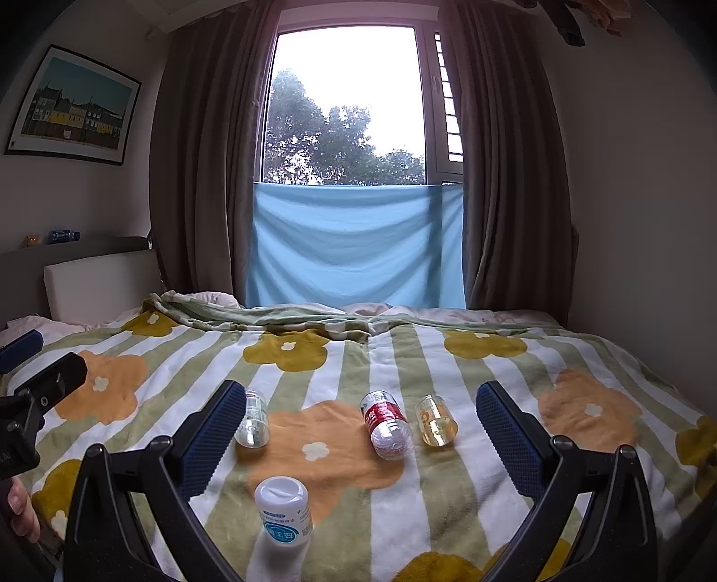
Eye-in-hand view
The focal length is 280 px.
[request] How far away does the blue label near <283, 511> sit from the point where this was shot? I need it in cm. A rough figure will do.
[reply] About 22 centimetres from the camera.
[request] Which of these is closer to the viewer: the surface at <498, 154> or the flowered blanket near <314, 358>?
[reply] It's the flowered blanket near <314, 358>.
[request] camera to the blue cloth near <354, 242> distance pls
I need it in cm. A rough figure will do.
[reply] Somewhere near 131 centimetres.
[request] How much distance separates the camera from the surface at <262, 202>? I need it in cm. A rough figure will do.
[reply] Maybe 125 centimetres.
